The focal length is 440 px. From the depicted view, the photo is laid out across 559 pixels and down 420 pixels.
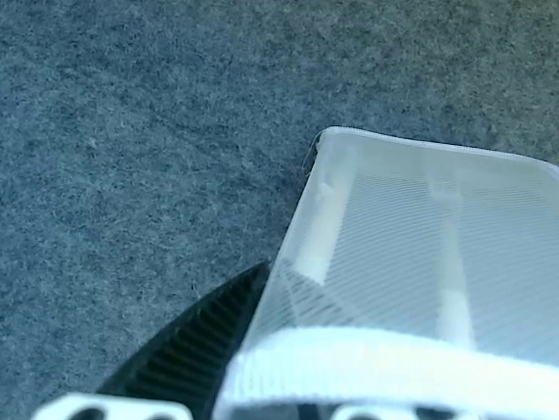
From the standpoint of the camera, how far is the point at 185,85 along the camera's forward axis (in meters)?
0.26

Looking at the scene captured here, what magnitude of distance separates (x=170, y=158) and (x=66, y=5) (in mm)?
107

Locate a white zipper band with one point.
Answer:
(381, 369)

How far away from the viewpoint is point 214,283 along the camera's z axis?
0.813 ft

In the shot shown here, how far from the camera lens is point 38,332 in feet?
0.80

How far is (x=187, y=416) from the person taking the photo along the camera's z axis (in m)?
0.07

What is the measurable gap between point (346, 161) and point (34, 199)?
17.4 centimetres

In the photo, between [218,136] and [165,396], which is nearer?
[165,396]

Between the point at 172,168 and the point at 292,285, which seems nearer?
the point at 292,285

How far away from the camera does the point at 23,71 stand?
0.25m

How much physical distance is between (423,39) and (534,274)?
146mm

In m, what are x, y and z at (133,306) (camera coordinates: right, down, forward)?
(-0.081, 0.053, 0.246)

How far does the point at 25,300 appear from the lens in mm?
244

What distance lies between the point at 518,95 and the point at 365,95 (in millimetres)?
93

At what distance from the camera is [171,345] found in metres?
0.10

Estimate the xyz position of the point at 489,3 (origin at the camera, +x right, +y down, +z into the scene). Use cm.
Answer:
(12.8, -12.5, 26.9)

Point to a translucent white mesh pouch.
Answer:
[431,270]

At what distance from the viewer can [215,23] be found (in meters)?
0.26
